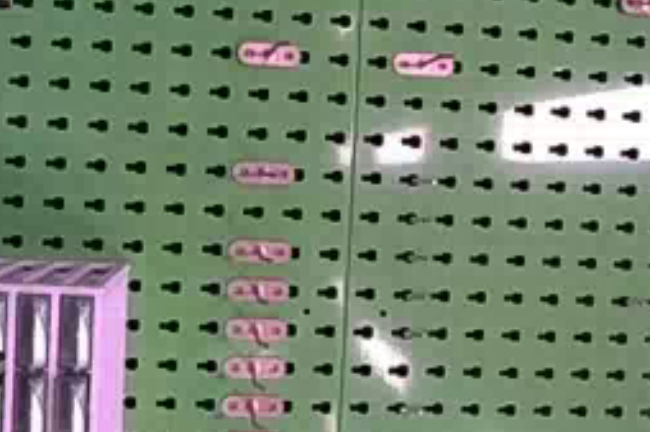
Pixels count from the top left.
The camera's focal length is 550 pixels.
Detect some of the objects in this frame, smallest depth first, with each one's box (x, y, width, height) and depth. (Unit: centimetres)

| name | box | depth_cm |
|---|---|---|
| pink pegboard hook | [238, 41, 64, 28] | 69.0 |
| pink pegboard hook | [233, 161, 64, 26] | 69.3 |
| pink pegboard hook | [228, 240, 66, 23] | 69.6 |
| pink pegboard hook | [228, 279, 64, 25] | 69.6 |
| pink pegboard hook | [225, 317, 64, 31] | 69.7 |
| pink pegboard hook | [223, 394, 64, 25] | 69.8 |
| pink pegboard hook | [223, 355, 66, 34] | 69.8 |
| pink pegboard hook | [394, 51, 62, 26] | 70.0 |

